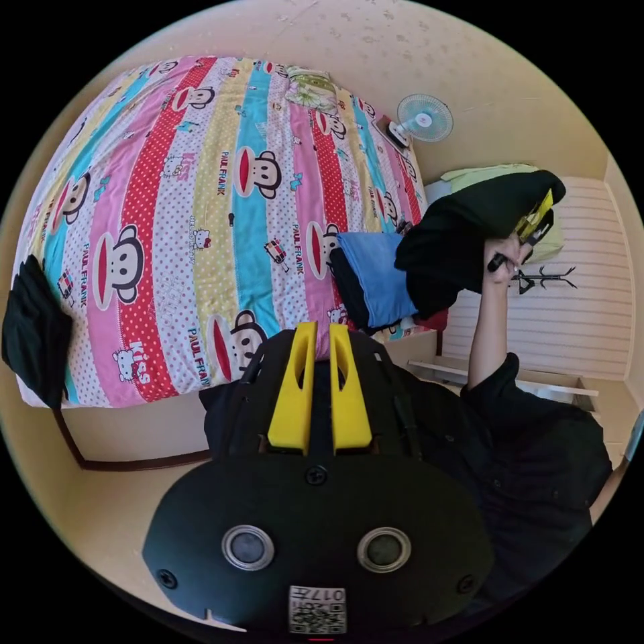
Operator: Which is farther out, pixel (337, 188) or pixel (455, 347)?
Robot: Pixel (455, 347) lies farther out.
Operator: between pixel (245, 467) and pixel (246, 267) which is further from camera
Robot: Pixel (246, 267) is the farther one.
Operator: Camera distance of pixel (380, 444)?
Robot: 0.059 meters from the camera.
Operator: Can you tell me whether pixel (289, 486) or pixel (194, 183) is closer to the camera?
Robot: That would be pixel (289, 486).
